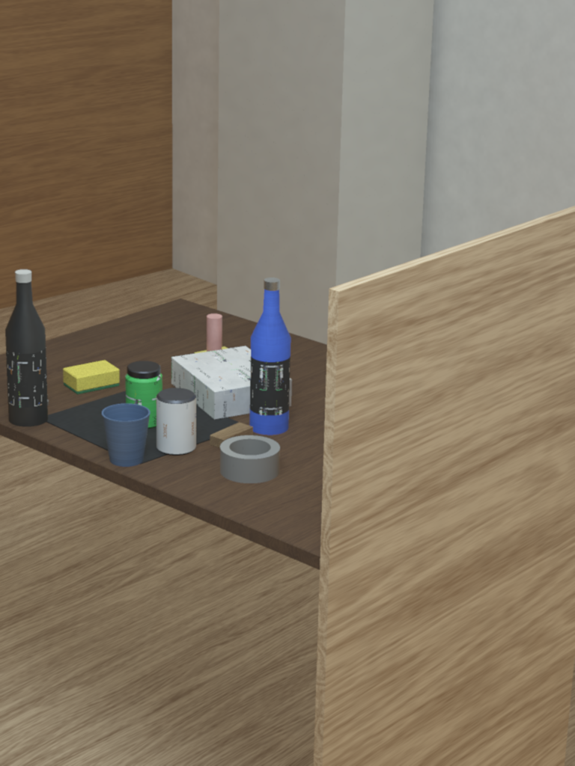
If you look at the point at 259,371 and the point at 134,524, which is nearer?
the point at 259,371

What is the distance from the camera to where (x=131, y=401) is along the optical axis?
329.2cm

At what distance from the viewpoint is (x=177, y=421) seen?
10.392ft

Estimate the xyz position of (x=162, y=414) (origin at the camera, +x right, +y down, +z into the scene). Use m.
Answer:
(-0.232, 0.059, 3.172)

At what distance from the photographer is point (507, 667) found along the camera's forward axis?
336.0 cm

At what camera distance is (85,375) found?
347.5 centimetres

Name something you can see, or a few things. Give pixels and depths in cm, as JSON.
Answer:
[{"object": "can", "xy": [176, 421], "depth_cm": 316.7}, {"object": "block", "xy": [230, 433], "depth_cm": 325.2}]

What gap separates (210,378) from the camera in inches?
134.31

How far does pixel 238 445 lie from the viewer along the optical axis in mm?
3158

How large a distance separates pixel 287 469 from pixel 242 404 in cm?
27.1

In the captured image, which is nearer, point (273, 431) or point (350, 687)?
point (350, 687)

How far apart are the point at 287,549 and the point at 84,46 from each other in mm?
4128

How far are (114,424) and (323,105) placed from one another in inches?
106.98

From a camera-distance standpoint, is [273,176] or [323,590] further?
[273,176]

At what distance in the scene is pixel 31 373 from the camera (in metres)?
3.273

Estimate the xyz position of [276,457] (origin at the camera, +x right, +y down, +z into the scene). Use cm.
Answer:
(-2.0, 13.5, 310.7)

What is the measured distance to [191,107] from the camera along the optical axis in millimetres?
6902

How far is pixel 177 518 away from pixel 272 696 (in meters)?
1.005
